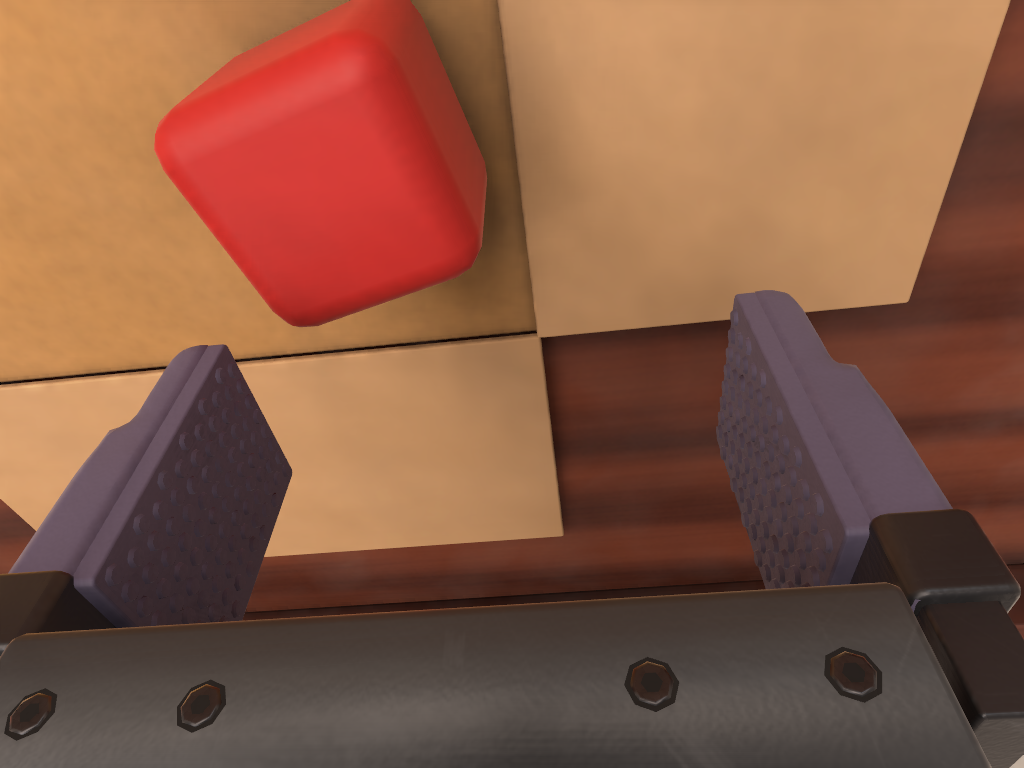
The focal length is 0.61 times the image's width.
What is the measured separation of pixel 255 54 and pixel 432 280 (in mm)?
57

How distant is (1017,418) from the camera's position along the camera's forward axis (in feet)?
0.750

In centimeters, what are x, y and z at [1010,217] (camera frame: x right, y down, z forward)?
(13.8, -4.6, 17.8)

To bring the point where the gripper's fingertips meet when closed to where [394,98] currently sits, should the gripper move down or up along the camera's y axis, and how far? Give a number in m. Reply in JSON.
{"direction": "up", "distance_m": 0.051}

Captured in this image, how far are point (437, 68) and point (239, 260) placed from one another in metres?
0.058

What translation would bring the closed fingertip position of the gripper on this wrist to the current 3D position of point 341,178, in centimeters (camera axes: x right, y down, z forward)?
(-2.6, -3.9, -1.5)

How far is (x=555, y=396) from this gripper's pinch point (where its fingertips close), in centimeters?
9.3

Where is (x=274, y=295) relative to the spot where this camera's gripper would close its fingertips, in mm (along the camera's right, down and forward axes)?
(-44, -20, 2)

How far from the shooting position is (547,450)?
233 mm

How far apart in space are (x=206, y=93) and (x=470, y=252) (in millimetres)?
54

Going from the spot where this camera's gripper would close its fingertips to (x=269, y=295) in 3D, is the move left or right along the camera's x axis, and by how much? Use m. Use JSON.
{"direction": "left", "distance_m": 0.045}

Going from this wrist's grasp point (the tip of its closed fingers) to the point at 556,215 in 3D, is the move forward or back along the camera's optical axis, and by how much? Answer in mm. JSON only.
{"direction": "forward", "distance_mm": 39}

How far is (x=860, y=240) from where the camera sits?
0.574 ft

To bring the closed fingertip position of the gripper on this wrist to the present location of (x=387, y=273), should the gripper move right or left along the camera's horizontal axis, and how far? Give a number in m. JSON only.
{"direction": "left", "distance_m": 0.020}

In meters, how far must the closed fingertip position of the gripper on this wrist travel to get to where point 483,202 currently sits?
0.045

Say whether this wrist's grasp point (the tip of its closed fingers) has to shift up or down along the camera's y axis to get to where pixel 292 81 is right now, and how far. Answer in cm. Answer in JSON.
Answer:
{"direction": "up", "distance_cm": 5.2}

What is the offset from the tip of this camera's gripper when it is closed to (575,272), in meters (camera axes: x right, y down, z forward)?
(0.023, -0.034, 0.051)

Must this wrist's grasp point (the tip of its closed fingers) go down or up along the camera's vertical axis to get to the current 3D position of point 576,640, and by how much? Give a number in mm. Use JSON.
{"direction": "down", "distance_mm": 23}

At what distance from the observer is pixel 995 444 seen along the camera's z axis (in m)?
0.237

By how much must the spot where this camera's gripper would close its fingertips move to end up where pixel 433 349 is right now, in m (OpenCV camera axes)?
(-0.019, -0.013, 0.069)
